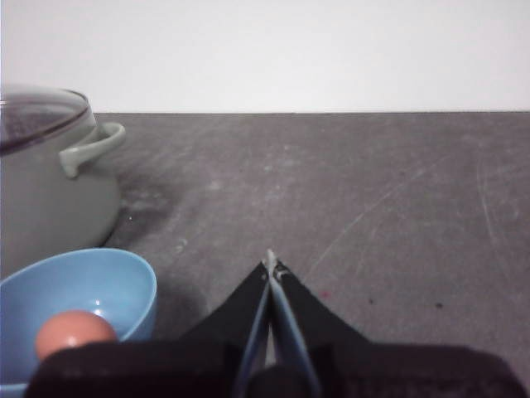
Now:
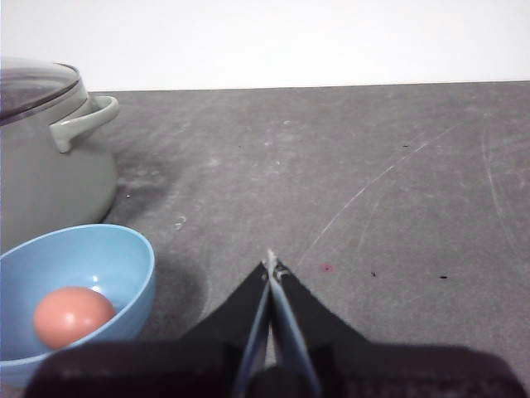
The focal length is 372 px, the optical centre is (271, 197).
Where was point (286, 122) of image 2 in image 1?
[286, 147]
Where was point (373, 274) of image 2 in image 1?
[371, 302]
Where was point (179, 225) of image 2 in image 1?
[180, 248]
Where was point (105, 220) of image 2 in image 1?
[107, 243]
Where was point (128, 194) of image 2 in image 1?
[130, 216]
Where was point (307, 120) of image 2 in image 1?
[307, 146]
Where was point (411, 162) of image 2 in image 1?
[407, 190]
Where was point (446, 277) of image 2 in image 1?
[442, 305]
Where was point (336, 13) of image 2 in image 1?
[336, 44]
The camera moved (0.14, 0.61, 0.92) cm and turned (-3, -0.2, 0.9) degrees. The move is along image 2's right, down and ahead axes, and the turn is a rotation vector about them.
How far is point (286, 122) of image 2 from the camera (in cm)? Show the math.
Match in image 1: (286, 147)
Lens distortion: small
Corrected for the turn = (286, 147) rotated by (3, 0.2, -0.9) degrees = (286, 127)
Shift in y = 127 − 122 = 5 px, too small to triangulate
Depth by eye ≈ 60.5 cm
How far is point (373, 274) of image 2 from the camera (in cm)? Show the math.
Match in image 1: (371, 302)
Lens distortion: small
Corrected for the turn = (371, 302) rotated by (3, 0.2, -0.9) degrees = (373, 280)
Shift in y = 280 − 274 = 6 px, too small to triangulate
Depth by eye ≈ 30.2 cm
